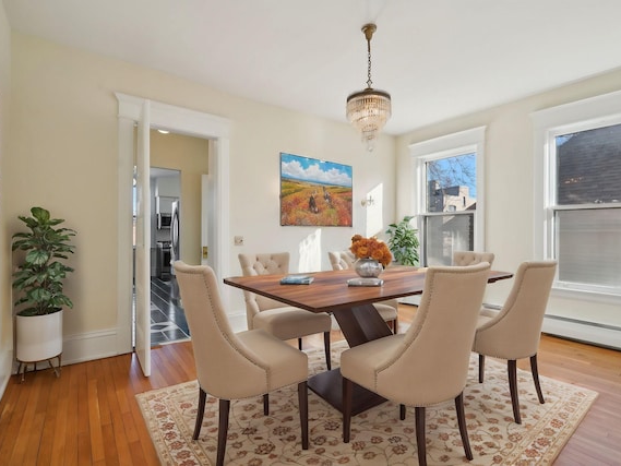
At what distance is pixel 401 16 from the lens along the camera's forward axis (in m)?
2.49

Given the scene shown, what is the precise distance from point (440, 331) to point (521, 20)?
2586 mm

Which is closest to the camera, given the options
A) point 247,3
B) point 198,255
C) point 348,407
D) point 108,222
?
point 348,407

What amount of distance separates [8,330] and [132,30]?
2612 millimetres

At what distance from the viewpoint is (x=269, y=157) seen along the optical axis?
418 cm

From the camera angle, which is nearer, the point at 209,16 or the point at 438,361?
the point at 438,361

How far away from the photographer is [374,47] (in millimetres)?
2915

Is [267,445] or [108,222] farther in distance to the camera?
[108,222]

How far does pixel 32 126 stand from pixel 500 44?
411cm

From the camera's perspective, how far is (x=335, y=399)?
2.17 metres

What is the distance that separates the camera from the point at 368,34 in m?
2.63

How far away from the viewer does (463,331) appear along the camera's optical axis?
149cm

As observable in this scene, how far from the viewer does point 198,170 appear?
578 cm

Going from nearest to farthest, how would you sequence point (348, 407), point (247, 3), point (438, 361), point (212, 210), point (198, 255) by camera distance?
1. point (438, 361)
2. point (348, 407)
3. point (247, 3)
4. point (212, 210)
5. point (198, 255)

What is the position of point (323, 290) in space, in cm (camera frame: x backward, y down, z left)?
(-199, 35, -8)

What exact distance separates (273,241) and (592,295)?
3.62 metres

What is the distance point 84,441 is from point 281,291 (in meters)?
1.36

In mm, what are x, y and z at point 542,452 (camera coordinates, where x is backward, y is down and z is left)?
(-1699, 1154, -1224)

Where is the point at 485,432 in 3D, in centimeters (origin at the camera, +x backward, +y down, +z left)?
(-188, 116, -101)

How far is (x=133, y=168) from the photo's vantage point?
10.9 feet

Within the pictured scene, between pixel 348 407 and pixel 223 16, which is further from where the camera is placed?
pixel 223 16

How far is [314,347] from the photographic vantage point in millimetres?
3322

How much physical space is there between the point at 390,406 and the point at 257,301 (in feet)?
4.44
